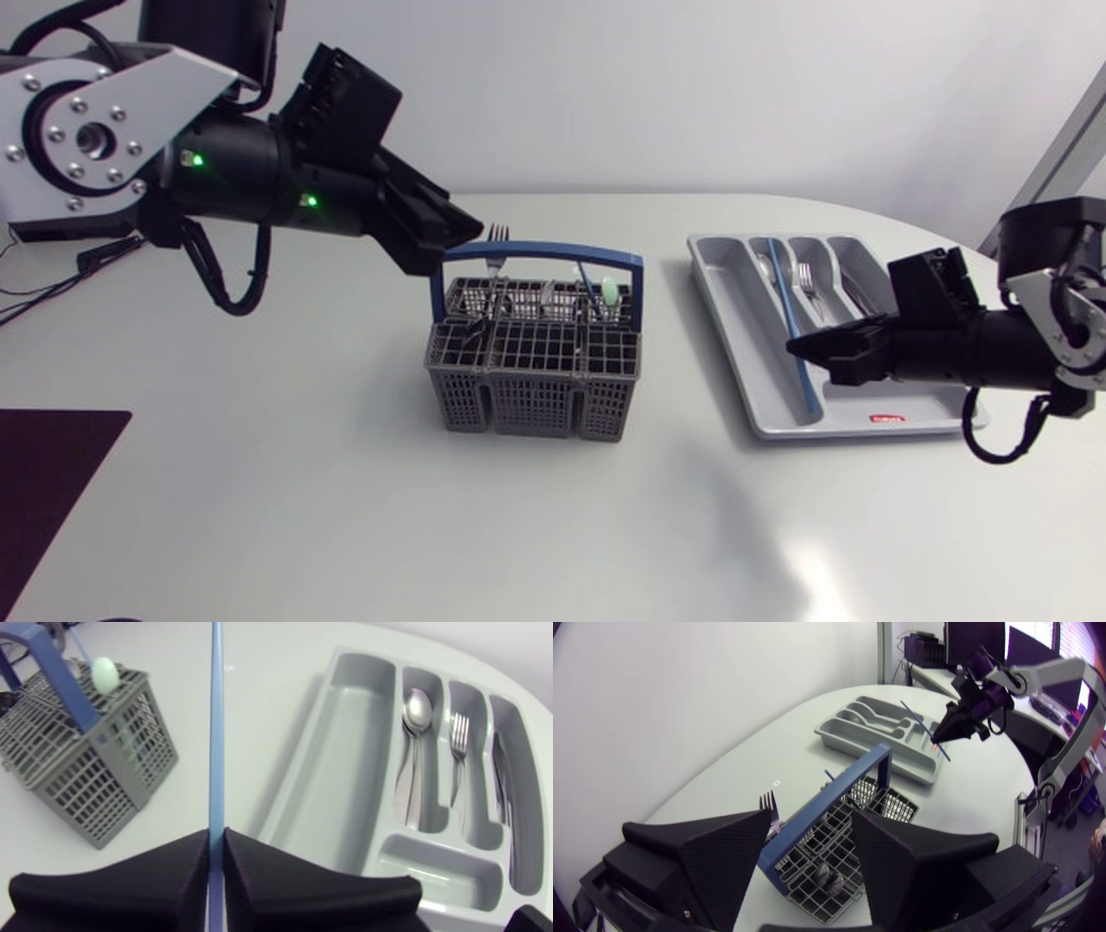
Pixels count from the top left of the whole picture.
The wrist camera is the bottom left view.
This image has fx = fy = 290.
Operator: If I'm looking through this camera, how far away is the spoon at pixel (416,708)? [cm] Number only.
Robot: 32.3
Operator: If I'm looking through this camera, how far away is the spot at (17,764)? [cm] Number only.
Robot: 16.5
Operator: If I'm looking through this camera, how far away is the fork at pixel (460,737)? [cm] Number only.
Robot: 31.0
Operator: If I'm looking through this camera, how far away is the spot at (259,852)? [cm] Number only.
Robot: 7.2
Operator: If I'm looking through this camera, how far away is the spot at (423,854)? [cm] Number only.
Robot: 20.8
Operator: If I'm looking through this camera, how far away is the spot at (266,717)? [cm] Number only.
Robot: 35.5
